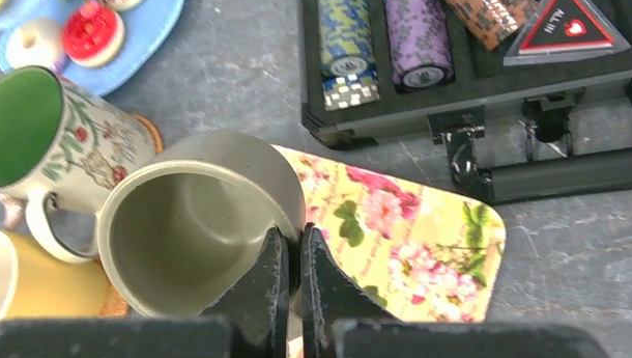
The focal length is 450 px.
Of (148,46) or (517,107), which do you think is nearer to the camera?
(517,107)

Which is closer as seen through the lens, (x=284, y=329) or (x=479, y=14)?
(x=284, y=329)

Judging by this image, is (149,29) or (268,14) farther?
(149,29)

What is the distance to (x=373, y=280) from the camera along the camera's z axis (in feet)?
1.075

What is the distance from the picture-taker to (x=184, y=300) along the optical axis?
0.525ft

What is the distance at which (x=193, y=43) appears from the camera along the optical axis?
45.1 centimetres

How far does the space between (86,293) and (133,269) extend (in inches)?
10.12

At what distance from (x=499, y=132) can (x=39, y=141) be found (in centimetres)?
37.4

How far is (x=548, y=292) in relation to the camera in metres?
0.296

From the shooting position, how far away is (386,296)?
1.055 ft

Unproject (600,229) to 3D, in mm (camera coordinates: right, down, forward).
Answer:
(186, 33, 297)

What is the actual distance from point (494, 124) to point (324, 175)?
13.2 cm

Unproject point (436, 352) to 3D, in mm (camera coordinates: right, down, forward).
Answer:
(9, 13, 33)

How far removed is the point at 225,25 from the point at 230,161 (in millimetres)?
350

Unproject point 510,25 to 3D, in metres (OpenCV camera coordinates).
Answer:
(0.120, -0.094, 0.280)

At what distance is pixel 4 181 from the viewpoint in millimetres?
331

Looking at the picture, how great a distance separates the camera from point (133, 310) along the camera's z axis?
1.260 ft

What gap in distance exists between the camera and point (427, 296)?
31.4cm

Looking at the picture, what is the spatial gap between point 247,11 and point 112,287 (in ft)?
0.950

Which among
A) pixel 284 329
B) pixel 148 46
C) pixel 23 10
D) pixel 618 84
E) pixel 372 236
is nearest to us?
pixel 284 329

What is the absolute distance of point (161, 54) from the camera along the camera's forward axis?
460 millimetres

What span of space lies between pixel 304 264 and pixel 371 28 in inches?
10.28

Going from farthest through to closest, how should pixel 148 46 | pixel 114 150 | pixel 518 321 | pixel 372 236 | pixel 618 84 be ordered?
pixel 148 46 > pixel 114 150 > pixel 372 236 > pixel 518 321 > pixel 618 84
